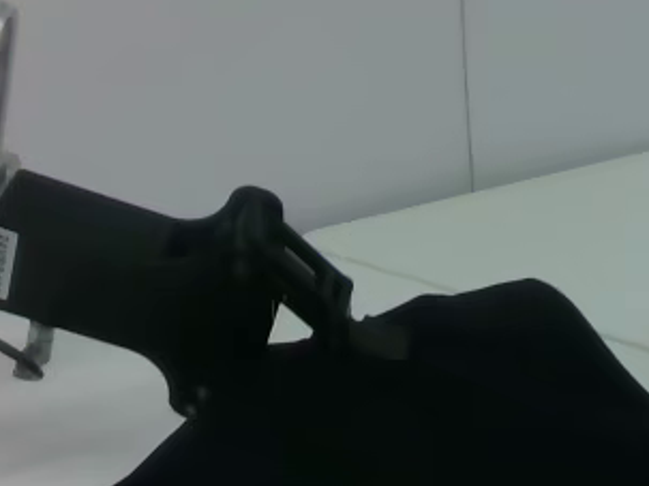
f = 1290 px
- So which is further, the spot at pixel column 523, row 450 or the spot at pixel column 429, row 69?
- The spot at pixel column 429, row 69 lies farther out.
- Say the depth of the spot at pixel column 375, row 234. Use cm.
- The camera is 91.4cm from the spot at pixel column 375, row 234.
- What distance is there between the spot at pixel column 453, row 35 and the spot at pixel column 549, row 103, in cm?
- Just about 11.6cm.
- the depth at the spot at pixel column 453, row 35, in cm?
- 98.5cm, roughly.
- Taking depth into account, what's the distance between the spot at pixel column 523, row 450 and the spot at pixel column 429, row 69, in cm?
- approx 55.1cm
